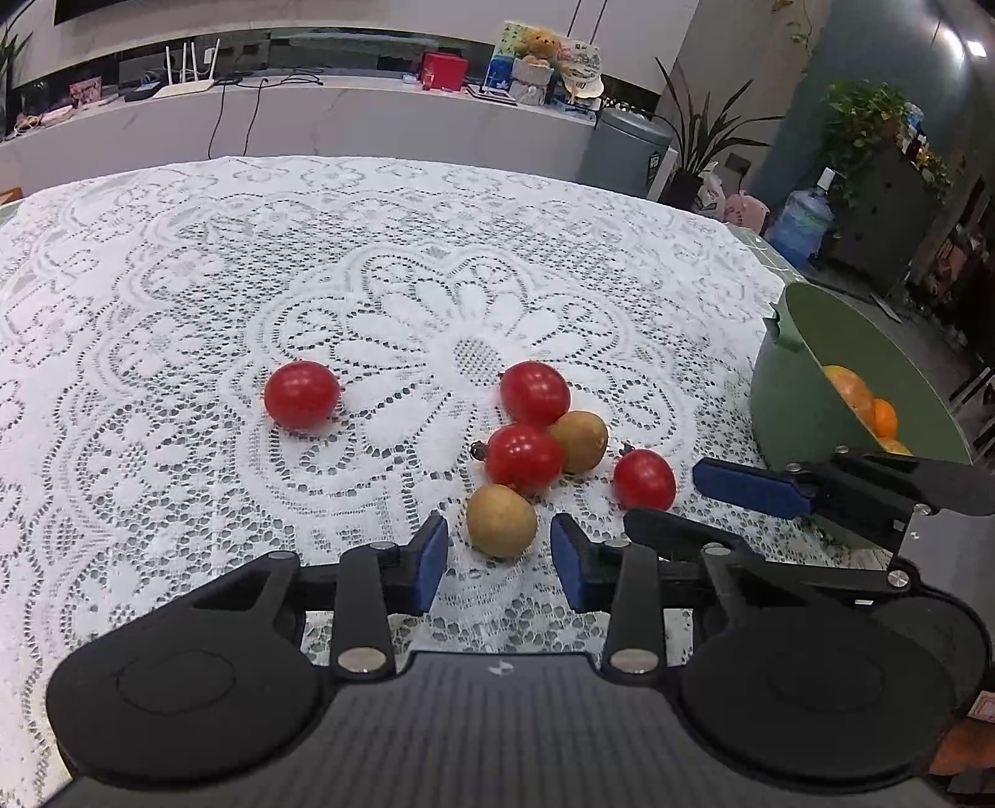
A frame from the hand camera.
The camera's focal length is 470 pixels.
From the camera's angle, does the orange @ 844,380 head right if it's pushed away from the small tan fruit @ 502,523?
Yes
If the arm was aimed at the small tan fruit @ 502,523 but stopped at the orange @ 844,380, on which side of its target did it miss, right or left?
Right
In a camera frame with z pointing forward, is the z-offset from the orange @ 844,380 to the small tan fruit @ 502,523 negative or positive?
Negative
